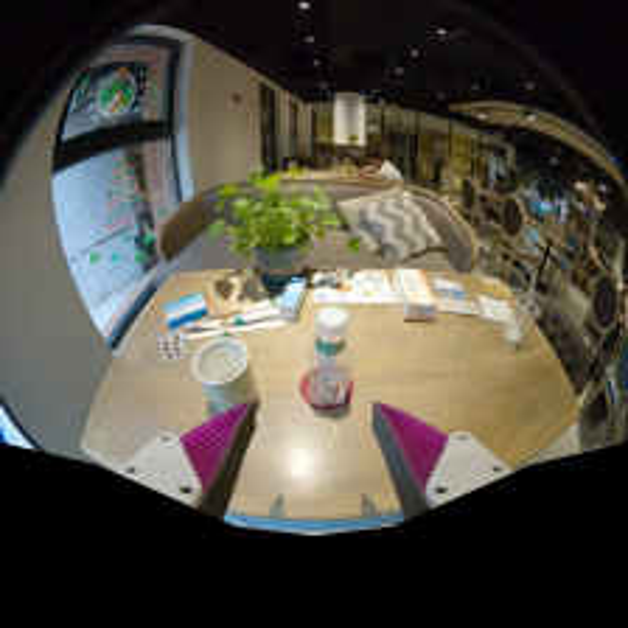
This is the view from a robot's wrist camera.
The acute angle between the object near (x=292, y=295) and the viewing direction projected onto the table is 9 deg.
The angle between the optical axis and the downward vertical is 50 deg.
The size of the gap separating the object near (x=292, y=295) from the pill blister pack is 0.220 m.
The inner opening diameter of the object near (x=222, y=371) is 0.078 m.
